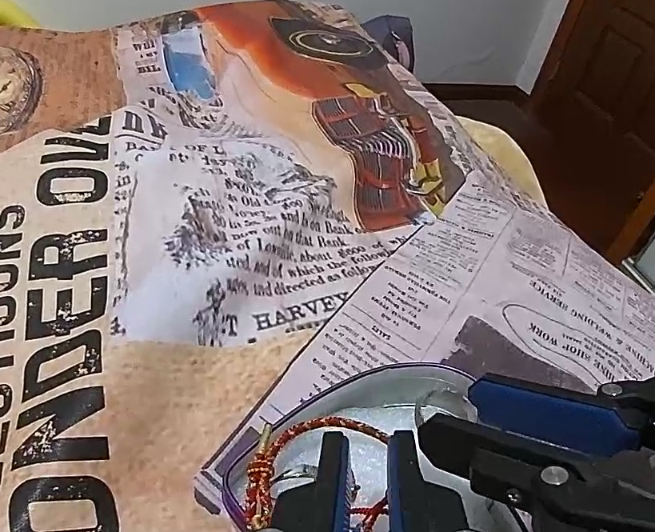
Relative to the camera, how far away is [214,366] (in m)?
0.204

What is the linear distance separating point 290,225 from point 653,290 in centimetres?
122.2

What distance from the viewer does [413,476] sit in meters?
0.095

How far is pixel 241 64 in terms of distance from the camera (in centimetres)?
50.8

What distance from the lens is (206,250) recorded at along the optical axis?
0.229 m

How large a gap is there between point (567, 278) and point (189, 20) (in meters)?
0.613

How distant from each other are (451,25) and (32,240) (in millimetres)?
1804

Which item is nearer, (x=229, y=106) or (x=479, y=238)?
(x=479, y=238)

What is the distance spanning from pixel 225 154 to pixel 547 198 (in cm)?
155.1

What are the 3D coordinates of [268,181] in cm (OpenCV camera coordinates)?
(-3.6, -5.2, 29.6)

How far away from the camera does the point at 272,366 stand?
0.208 metres

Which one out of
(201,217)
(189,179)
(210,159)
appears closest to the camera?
(201,217)

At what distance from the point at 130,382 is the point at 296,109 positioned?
14.12 inches

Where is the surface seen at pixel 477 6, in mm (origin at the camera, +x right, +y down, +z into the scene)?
(542, -1014, 1646)

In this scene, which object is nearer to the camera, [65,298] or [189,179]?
[65,298]

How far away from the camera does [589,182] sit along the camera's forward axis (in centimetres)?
174.4

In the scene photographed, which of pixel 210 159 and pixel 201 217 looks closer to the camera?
pixel 201 217

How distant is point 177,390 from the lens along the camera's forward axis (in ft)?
0.612

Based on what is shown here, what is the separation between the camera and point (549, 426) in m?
0.136

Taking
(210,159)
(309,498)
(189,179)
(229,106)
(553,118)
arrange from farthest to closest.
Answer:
(553,118) → (229,106) → (210,159) → (189,179) → (309,498)

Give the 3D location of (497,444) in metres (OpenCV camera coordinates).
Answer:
(0.045, 0.047, 0.119)

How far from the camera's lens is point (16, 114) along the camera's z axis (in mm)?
374

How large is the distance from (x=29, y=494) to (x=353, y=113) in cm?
41.7
